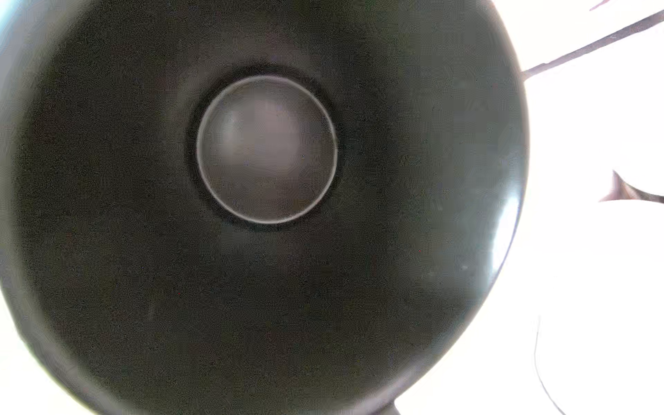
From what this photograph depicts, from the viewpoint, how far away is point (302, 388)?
0.061 m

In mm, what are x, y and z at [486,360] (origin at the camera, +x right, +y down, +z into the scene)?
(196, 183, 278)

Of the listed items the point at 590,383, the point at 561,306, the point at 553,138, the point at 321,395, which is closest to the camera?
the point at 321,395

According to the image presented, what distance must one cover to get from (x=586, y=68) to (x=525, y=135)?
1.274 feet

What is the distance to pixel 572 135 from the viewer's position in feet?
0.933

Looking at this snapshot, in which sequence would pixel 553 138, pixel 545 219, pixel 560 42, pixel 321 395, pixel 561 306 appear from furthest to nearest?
1. pixel 560 42
2. pixel 553 138
3. pixel 545 219
4. pixel 561 306
5. pixel 321 395

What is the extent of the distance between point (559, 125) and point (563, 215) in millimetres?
120

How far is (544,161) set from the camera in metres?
0.300

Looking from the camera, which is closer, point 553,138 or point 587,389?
point 587,389

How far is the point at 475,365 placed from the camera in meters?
0.287

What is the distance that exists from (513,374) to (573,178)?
215 mm

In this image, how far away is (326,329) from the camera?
7.9 centimetres

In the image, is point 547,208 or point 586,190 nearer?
point 586,190

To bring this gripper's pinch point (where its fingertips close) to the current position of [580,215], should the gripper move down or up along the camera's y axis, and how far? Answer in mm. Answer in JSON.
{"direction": "up", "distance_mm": 32}

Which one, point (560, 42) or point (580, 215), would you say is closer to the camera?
point (580, 215)

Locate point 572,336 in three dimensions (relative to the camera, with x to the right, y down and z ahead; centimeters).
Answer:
(23.6, 12.3, 22.0)

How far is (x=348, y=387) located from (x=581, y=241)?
1.036 ft

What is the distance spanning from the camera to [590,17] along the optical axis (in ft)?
1.013

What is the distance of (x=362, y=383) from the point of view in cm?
6.1

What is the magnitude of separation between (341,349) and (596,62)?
447mm

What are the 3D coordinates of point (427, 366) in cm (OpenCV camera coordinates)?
(2.8, 4.2, 6.1)

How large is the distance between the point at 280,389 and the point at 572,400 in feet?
0.980

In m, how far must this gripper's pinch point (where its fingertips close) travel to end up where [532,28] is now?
0.502

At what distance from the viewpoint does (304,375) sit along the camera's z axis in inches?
2.56

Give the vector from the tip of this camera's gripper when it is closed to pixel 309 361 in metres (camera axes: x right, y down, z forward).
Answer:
(-0.003, -0.004, -0.025)

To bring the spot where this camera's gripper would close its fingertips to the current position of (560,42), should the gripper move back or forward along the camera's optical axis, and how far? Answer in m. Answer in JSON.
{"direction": "forward", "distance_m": 0.252}

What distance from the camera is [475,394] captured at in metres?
0.276
